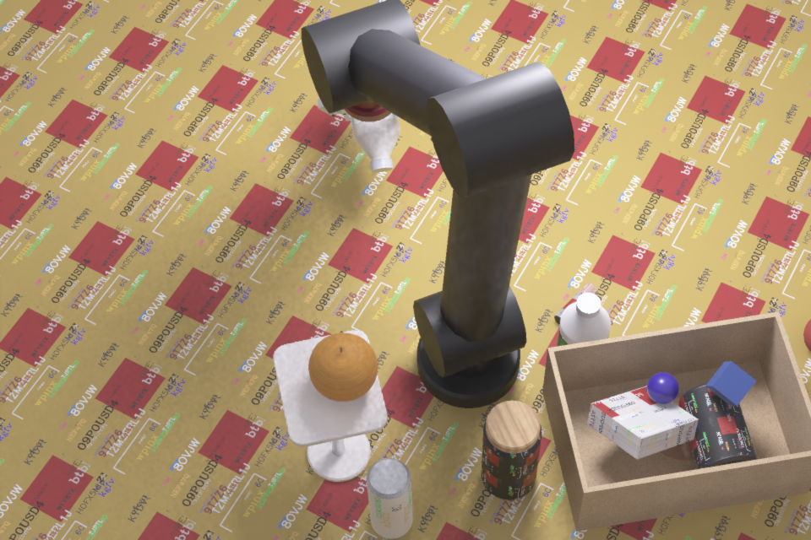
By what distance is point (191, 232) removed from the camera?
2100 mm

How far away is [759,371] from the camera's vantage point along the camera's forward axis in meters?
1.957

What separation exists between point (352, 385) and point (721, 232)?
66.8cm

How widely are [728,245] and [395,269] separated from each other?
0.469 m

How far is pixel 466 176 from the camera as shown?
4.617ft

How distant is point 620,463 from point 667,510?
9.1 cm

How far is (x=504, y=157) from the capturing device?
140.7 cm

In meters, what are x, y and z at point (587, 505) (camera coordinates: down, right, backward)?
(0.286, 0.220, -1.780)

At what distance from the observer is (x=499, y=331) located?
6.046 ft

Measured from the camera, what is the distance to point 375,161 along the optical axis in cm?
198.6

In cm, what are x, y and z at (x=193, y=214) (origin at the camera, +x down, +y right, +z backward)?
(-8.0, -30.6, -211.6)

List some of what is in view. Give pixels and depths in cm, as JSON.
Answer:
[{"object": "block", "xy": [731, 383], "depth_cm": 181.1}, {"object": "jar", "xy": [510, 450], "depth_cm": 174.6}]

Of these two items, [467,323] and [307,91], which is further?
[307,91]

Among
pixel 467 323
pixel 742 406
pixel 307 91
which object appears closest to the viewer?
pixel 467 323

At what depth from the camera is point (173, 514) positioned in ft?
6.137

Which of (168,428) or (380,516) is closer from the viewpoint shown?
(380,516)

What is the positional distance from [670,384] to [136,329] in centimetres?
72.5

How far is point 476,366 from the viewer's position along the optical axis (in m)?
1.901
